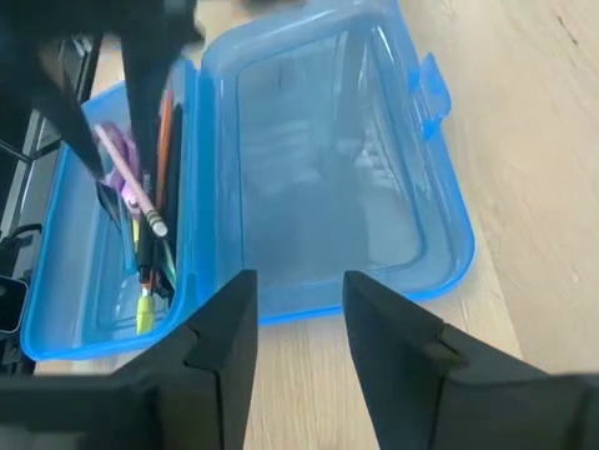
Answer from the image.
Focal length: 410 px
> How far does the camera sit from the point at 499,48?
23.1 centimeters
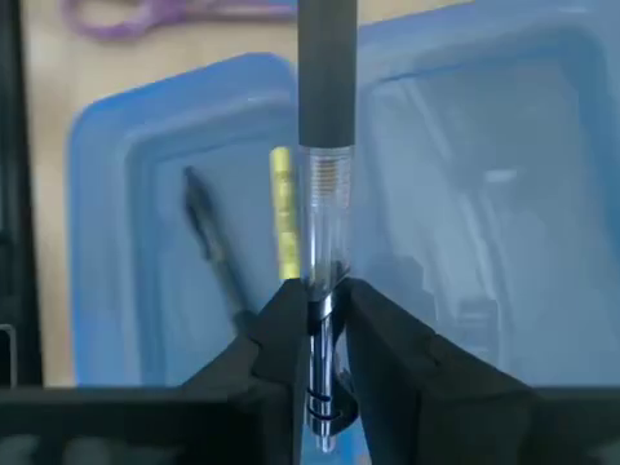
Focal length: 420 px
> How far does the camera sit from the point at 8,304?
26.6 centimeters
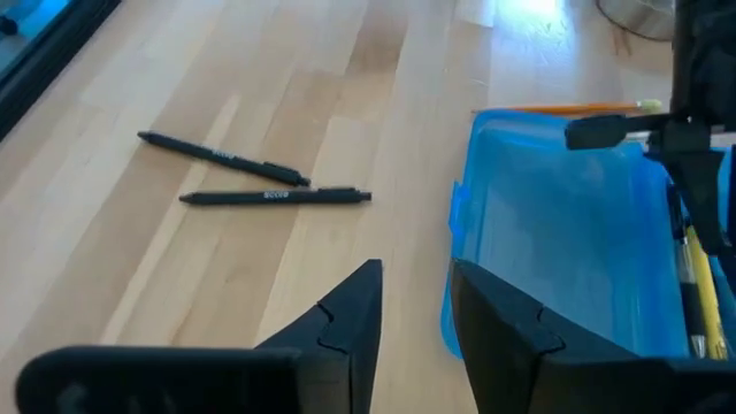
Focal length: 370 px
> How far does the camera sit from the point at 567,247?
29.6 centimeters
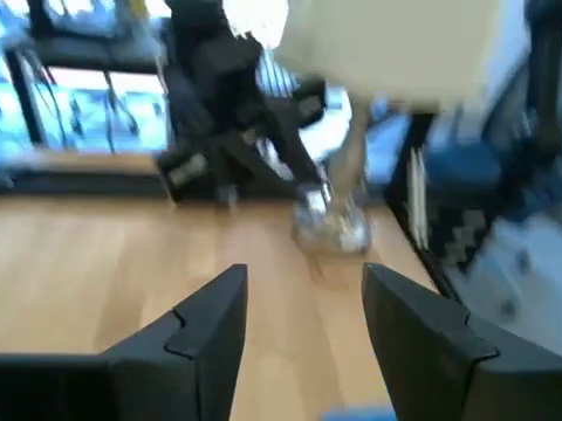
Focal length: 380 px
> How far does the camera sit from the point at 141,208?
62.5 centimeters
